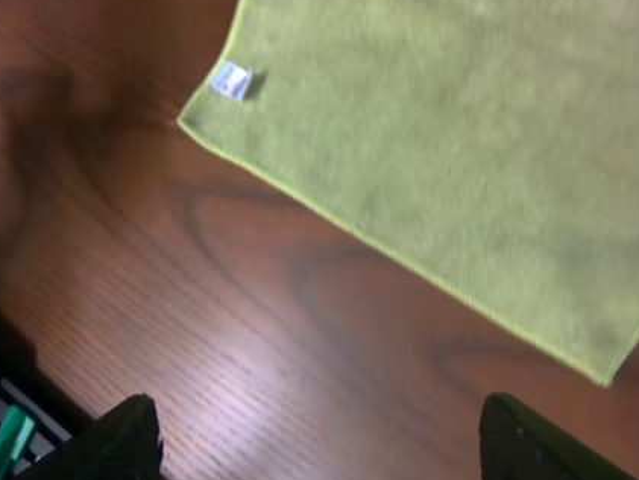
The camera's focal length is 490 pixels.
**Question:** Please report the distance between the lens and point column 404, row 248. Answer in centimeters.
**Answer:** Close to 28.6 centimeters.

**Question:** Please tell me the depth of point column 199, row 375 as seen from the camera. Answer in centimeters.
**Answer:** It's 31.0 centimeters away.

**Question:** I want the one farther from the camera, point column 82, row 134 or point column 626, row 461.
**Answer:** My answer is point column 82, row 134.

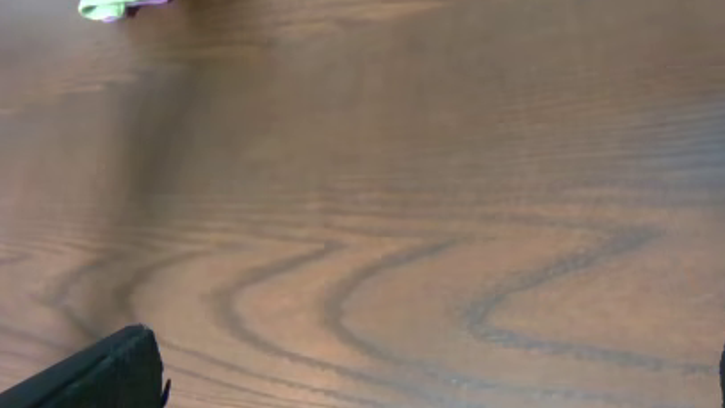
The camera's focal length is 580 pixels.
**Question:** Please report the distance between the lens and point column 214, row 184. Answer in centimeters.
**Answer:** Close to 47.7 centimeters.

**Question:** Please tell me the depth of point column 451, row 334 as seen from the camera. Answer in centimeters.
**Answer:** It's 32.2 centimeters away.

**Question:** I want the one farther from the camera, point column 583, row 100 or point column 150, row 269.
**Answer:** My answer is point column 150, row 269.

